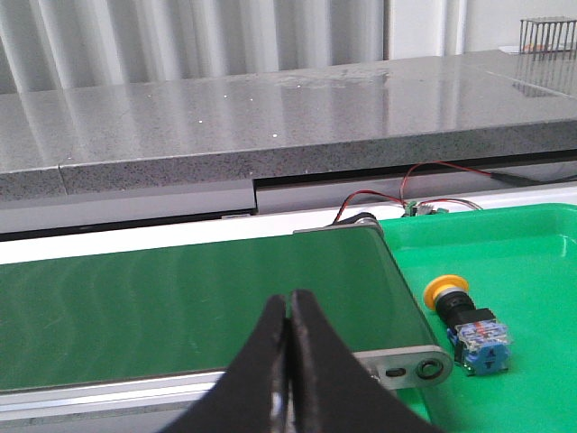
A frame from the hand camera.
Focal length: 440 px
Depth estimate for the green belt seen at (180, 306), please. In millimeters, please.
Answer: Approximately 310 mm.
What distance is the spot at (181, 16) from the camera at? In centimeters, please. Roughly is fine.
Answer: Depth: 97 cm.
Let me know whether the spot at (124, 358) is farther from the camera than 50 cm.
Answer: no
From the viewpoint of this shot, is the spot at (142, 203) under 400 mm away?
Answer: no
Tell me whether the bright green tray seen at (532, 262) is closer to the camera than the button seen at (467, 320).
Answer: no
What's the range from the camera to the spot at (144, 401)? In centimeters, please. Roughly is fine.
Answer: Approximately 26 cm.
